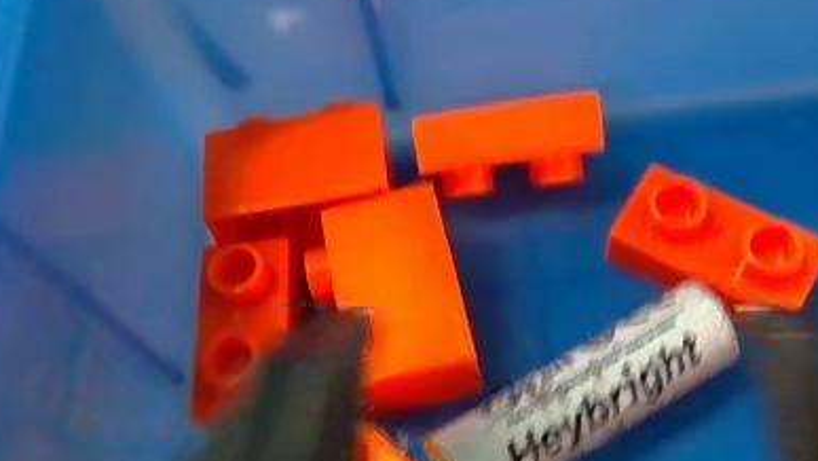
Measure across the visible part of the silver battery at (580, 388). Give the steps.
Real size ≈ 1.4 cm
Edge pixels: (561, 358), (611, 438)
Size in pixels = √((611 − 561)² + (438 − 358)²) = 94 px
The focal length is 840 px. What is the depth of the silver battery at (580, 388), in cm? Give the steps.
Depth = focal length × real size / size in pixels = 840 × 1.4 / 94 = 12.5 cm
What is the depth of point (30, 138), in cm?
10.5
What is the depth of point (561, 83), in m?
0.156
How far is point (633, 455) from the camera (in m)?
0.131
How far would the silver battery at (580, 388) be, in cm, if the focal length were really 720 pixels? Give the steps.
Depth = focal length × real size / size in pixels = 720 × 1.4 / 94 = 10.7 cm
